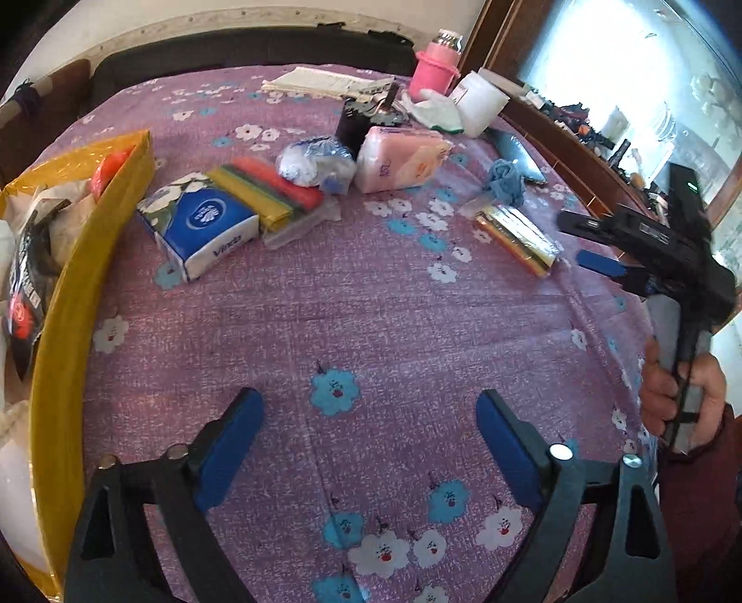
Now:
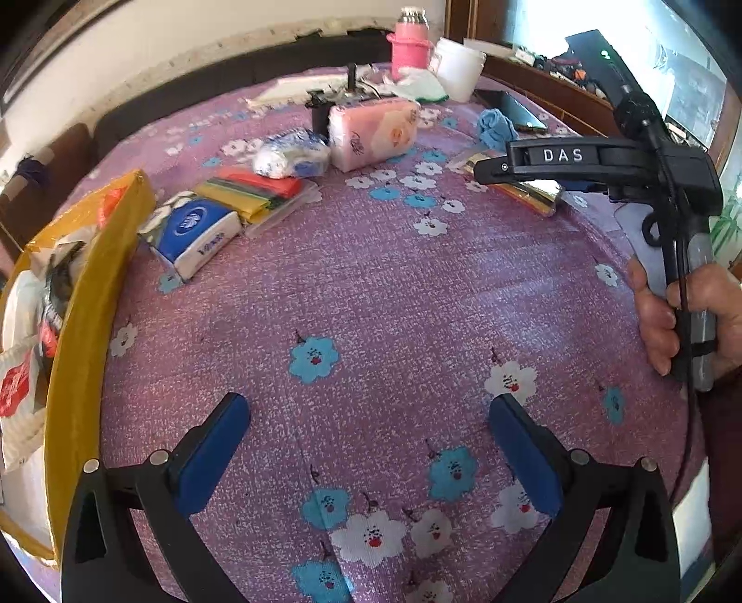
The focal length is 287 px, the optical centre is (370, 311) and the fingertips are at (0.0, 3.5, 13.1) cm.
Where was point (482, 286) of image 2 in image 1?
[482, 339]
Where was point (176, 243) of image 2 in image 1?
[189, 237]
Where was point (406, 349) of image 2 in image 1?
[418, 392]
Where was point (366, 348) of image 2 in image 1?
[384, 387]
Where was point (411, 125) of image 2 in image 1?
[437, 162]
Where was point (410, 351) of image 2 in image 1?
[421, 394]
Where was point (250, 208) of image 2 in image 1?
[272, 215]
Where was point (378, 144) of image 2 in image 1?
[403, 173]
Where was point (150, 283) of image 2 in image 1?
[144, 271]
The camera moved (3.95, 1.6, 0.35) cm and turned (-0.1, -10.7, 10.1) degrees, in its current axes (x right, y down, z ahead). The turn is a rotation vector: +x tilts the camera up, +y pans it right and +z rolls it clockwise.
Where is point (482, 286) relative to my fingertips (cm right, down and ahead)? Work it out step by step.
In image 1: (482, 339)
Lens distortion: small
Corrected for the turn = (482, 339) rotated by (0.1, 10.7, -10.1) degrees = (553, 314)
Parallax in x = 553 − 482 = 71 px
Pixels from centre = 553 − 370 = 183 px
Depth = (focal length × move right − pixels from centre × move ahead) / parallax = (287 × 3.95 − 183 × 0.35) / 71 = (1133.65 − 64.05) / 71 = 1069.6 / 71 = 15.1 cm
Right of the camera ≈ 6.3 cm
Down from the camera ≈ -1.4 cm
Offset = (right, down, depth) − fingertips = (6.3, -1.4, 15.1) − (0.0, 3.5, 13.1) = (6.3, -4.9, 2.0) cm
Between the fingers? no
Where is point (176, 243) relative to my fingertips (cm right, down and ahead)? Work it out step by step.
In image 1: (189, 237)
Lens distortion: too large to triangulate
Estimated depth ≈ 13.8 cm
Right of the camera ≈ -11.5 cm
Down from the camera ≈ -4.1 cm
Offset = (right, down, depth) − fingertips = (-11.5, -4.1, 13.8) − (0.0, 3.5, 13.1) = (-11.5, -7.6, 0.7) cm
Between the fingers? no
